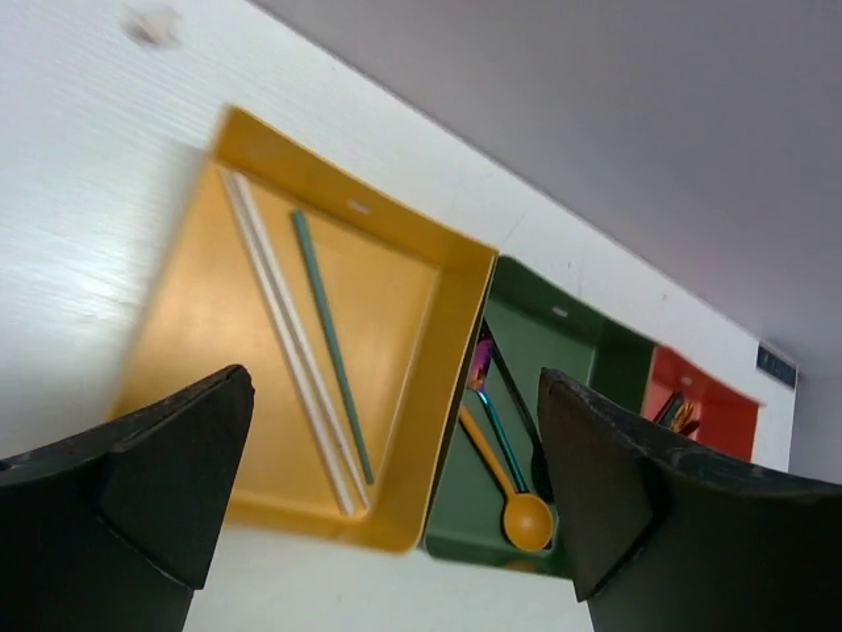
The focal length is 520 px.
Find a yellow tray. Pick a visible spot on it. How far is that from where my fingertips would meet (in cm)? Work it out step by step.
Where the fingertips would meet: at (392, 379), depth ≈ 14.9 cm
Yellow tray: at (404, 277), depth ≈ 37.4 cm
Ahead = object depth - fingertip depth = 37.4 - 14.9 = 22.5 cm
Right of the fingertips ≈ 0.1 cm
Down from the fingertips ≈ -4.8 cm
Total distance = √(ahead² + right² + down²) = √(22.5² + 0.1² + (-4.8)²) = 23.0 cm
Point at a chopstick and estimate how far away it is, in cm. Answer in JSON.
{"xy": [276, 290], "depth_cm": 32.4}
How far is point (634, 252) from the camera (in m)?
0.516
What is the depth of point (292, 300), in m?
0.328
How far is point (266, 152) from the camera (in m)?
0.284
